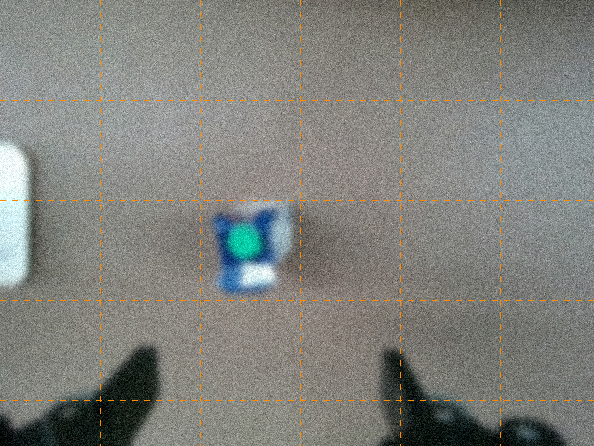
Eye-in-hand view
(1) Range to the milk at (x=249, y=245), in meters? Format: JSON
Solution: {"result_m": 0.366}
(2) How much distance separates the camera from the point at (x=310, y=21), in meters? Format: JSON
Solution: {"result_m": 0.520}
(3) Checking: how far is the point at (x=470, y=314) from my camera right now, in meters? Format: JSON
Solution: {"result_m": 0.567}
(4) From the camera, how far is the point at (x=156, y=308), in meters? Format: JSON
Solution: {"result_m": 0.592}
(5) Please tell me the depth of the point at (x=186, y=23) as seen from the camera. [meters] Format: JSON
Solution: {"result_m": 0.529}
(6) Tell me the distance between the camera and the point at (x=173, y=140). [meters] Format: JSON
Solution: {"result_m": 0.554}
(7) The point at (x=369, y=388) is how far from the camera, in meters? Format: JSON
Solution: {"result_m": 0.592}
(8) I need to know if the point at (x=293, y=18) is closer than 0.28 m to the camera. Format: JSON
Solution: {"result": false}
